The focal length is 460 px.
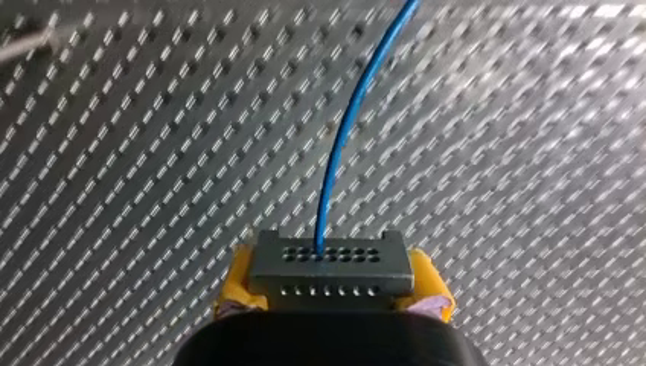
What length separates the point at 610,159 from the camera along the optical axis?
302 mm

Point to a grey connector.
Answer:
(331, 267)

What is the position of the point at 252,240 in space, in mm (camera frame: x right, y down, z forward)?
(-53, 32, 335)

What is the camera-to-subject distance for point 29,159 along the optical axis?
30.5cm

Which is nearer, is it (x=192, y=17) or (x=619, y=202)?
(x=192, y=17)

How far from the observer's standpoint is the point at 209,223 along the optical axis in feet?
1.082

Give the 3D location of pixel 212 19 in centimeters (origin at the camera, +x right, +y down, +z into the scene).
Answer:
(-6.3, -10.0, 26.0)

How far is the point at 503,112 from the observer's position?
286 mm

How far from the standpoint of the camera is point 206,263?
34.8cm

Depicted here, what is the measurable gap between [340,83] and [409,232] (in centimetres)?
12.2

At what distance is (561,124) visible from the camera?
0.290m

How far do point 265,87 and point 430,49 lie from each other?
0.100 metres

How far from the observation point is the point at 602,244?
0.337m

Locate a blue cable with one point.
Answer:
(342, 136)

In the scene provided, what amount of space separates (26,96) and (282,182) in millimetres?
166

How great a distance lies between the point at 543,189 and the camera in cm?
31.4

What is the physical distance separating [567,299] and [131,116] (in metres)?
0.347

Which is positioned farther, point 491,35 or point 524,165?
point 524,165

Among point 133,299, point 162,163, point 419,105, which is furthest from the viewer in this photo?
point 133,299
